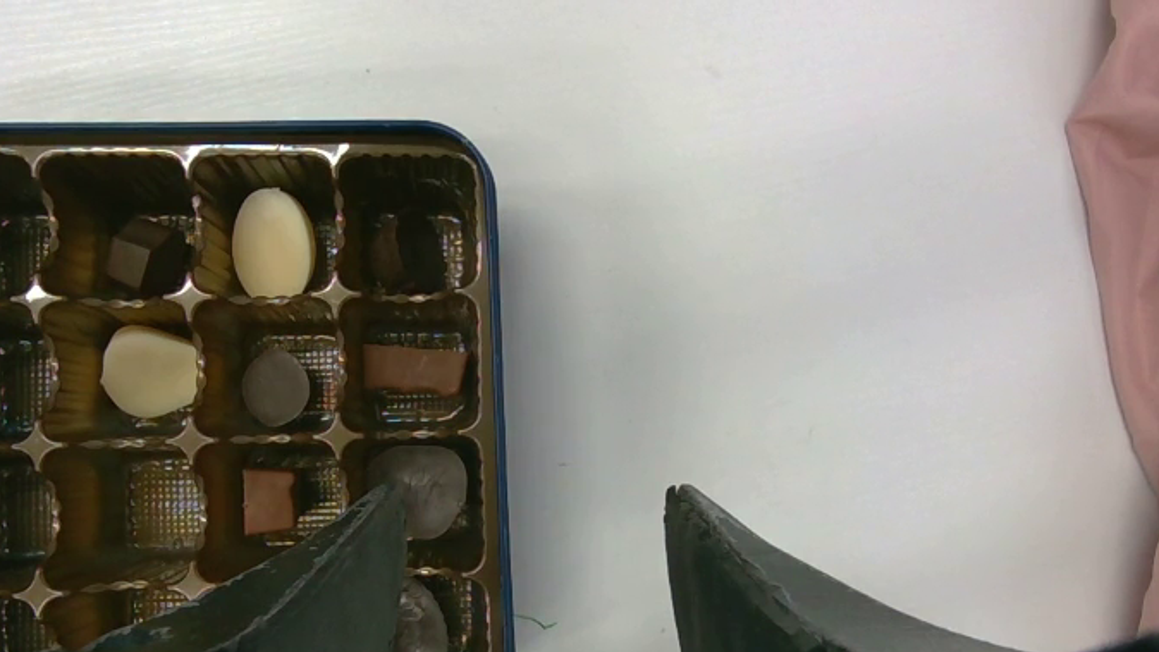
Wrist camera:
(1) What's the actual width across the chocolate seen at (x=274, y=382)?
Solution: about 2.3 cm
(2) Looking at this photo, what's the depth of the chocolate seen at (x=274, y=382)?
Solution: about 24.7 cm
